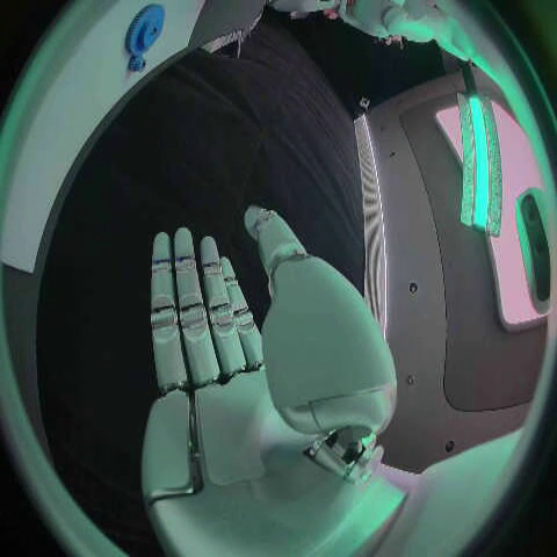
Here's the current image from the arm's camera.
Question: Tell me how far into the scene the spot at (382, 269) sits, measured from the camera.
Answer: 142.4 centimeters

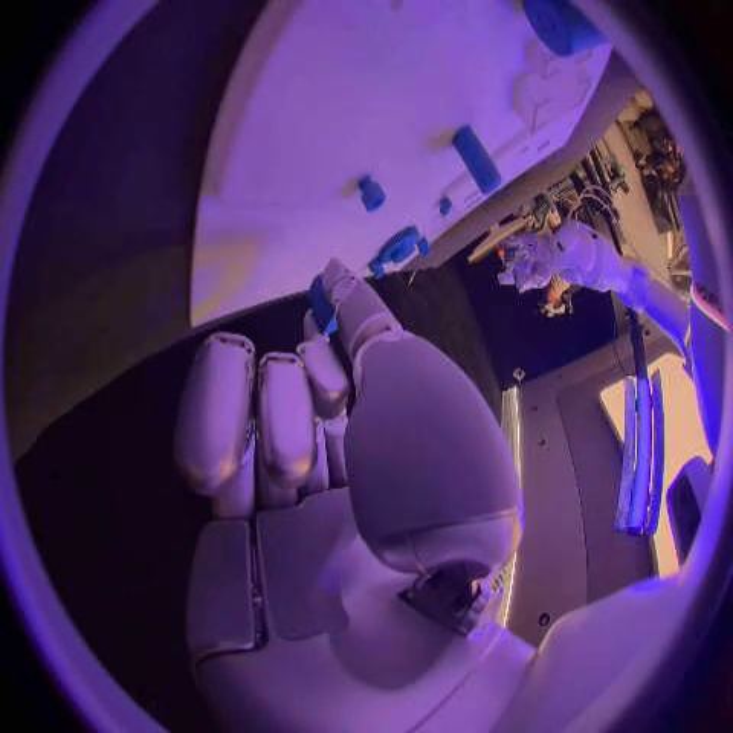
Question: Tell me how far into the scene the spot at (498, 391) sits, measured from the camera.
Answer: 216.3 centimeters

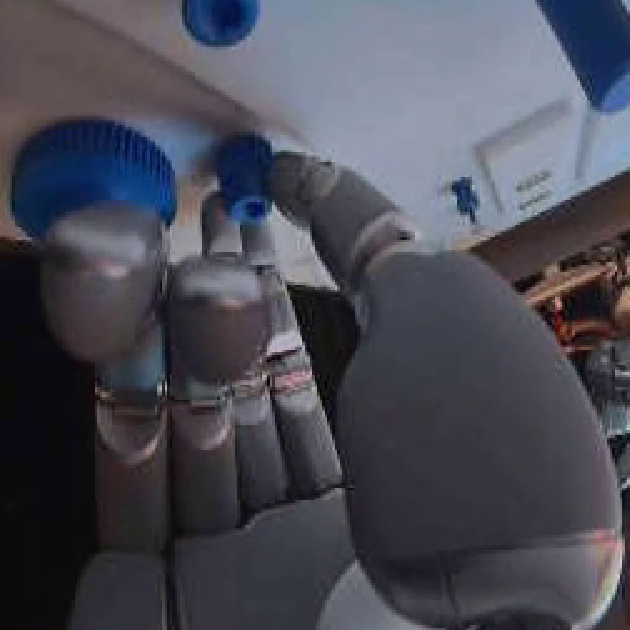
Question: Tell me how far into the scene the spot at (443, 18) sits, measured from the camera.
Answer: 7.1 centimeters

